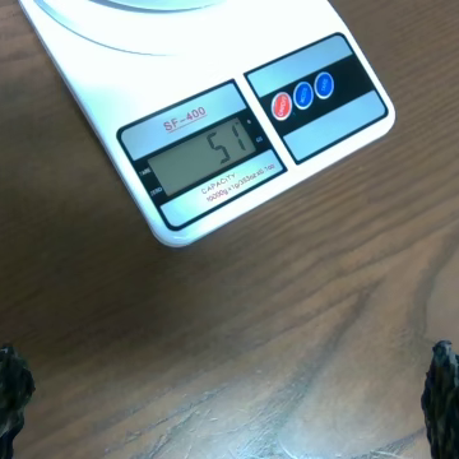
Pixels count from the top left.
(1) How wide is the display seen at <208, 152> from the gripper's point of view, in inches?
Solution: Around 0.8 inches, I'd say.
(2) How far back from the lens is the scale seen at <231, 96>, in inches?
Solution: The scale seen at <231, 96> sits about 8.3 inches away.
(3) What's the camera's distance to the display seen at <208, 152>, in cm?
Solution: Close to 20.2 centimeters.
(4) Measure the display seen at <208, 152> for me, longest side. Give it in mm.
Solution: That's around 50 millimeters.
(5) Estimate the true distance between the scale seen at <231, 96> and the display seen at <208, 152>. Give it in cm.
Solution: I'd say 3.3 centimeters.
